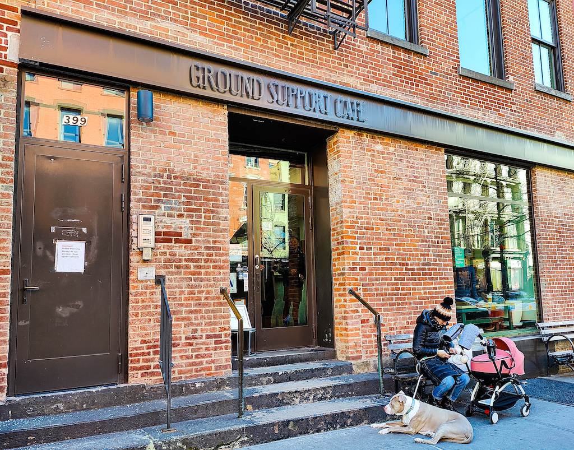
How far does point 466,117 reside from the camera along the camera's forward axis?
7.70 metres

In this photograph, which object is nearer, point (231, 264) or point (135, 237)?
point (135, 237)

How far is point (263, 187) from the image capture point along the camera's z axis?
6703 mm

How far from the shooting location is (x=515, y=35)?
8.90m

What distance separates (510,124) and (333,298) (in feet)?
16.2

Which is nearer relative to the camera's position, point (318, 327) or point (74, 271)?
point (74, 271)

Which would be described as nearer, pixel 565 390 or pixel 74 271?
pixel 74 271

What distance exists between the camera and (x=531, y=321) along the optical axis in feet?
27.6

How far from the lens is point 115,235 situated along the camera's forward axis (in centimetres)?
494

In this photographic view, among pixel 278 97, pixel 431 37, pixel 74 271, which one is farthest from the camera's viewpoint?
pixel 431 37

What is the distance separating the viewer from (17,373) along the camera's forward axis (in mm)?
4316

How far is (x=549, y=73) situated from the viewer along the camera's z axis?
31.7ft

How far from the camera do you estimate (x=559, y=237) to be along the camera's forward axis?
8.89 m

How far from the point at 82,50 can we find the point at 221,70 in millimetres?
1587

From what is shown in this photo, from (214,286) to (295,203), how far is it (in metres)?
2.24

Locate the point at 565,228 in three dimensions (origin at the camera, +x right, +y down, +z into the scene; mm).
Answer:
(5535, 78, 9031)

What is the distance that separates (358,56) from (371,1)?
1.32m

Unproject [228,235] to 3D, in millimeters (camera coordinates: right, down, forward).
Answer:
(-712, 124, 5586)

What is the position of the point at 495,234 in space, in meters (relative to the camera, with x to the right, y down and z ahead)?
(3.83, 0.17, 8.34)

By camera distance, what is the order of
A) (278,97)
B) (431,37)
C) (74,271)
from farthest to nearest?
(431,37) → (278,97) → (74,271)

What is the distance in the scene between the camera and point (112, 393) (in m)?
4.52

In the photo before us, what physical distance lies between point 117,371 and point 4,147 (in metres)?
2.49

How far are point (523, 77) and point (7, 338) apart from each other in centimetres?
943
